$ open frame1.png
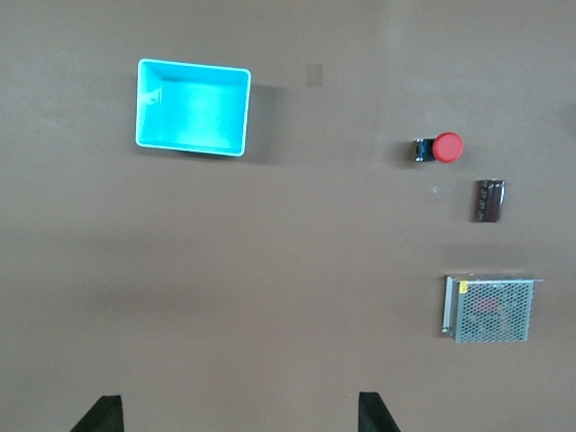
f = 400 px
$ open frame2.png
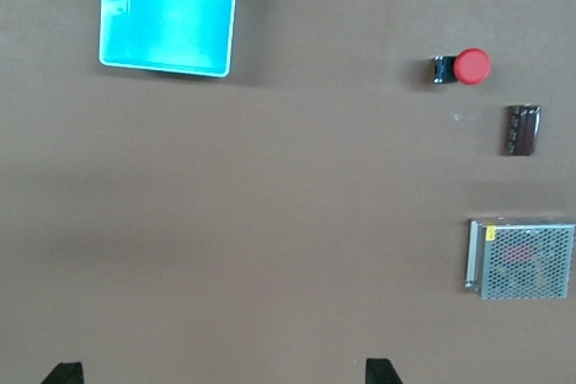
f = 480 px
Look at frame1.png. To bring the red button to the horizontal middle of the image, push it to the left.
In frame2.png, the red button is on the right.
